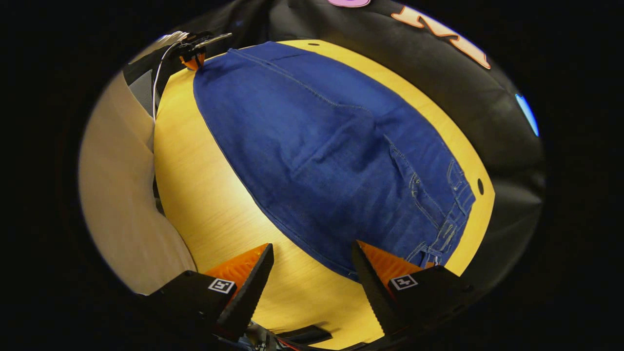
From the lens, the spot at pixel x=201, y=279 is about 7 centimetres away.
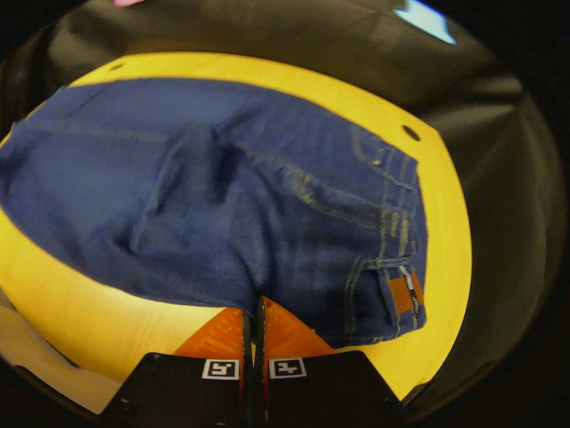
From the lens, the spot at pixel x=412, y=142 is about 41 centimetres away.
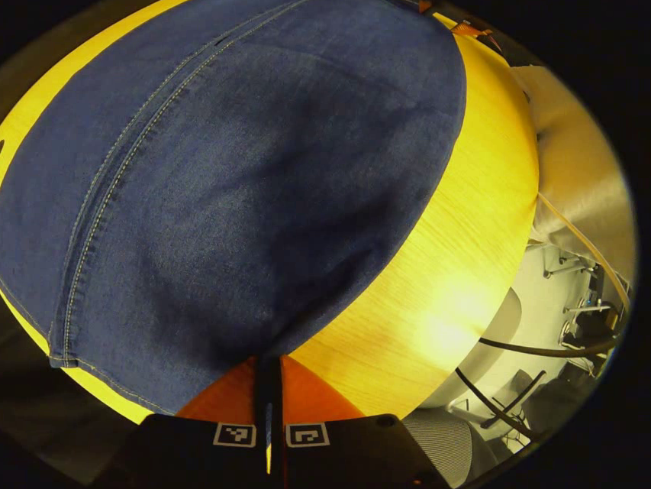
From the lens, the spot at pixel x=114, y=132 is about 11 centimetres away.
